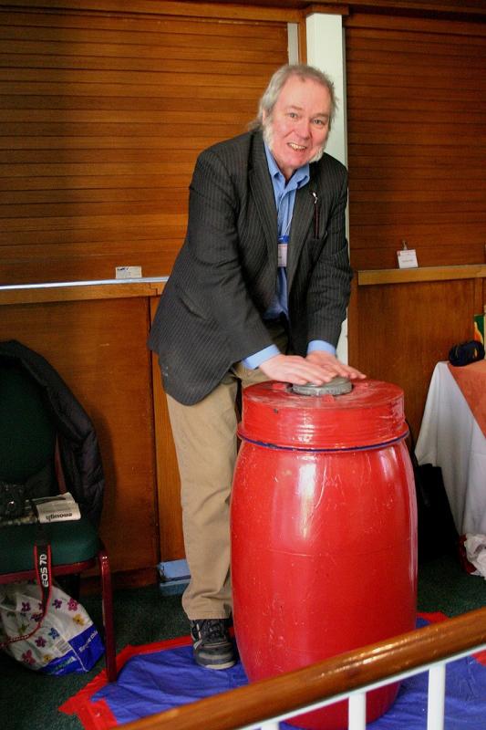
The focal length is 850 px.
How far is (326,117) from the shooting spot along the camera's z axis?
7.61 ft

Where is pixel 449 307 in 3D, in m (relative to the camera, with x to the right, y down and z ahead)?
(0.89, -0.24, 3.62)

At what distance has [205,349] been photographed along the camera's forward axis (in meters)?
2.48

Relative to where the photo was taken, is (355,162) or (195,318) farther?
(355,162)

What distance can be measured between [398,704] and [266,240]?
133 cm

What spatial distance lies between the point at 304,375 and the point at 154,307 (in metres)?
1.08

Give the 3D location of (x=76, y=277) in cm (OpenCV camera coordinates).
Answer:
(-60, -31, 304)

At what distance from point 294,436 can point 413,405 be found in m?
1.72

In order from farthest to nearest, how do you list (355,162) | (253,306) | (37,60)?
(355,162), (37,60), (253,306)

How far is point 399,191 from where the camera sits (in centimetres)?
351

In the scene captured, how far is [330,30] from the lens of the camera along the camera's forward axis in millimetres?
3178

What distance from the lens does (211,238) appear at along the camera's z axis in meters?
2.33

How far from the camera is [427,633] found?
1054 millimetres

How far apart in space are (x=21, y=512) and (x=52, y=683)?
0.51 metres

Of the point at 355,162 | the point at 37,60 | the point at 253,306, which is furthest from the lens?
the point at 355,162

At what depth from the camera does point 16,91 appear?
2.89m

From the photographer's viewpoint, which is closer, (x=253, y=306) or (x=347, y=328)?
(x=253, y=306)

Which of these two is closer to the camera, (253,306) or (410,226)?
(253,306)

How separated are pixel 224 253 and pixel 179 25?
3.91ft

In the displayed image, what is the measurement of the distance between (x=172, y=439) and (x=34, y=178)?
1.07 m

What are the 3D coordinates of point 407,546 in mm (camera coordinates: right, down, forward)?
(407, 449, 2100)

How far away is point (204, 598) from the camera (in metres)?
2.61

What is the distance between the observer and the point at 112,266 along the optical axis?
3.08 metres
